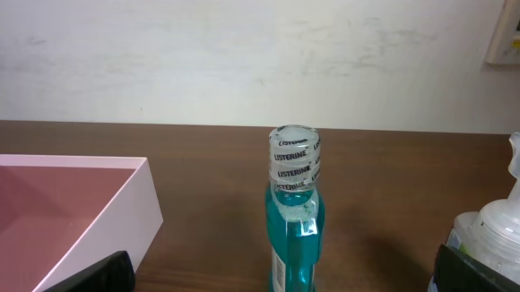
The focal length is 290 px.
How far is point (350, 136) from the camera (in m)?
0.581
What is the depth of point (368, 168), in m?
0.473
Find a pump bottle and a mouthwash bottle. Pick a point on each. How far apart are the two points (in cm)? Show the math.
Pump bottle: pixel (508, 242), depth ≈ 17.4 cm
Mouthwash bottle: pixel (293, 234), depth ≈ 17.1 cm
Difference in the image plane ≈ 13.0 cm
Depth difference = 17.4 − 17.1 = 0.3 cm
Total distance = √(difference in the image plane² + depth difference²) = √(13.0² + 0.3²) = 13.0 cm
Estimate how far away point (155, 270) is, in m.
0.300
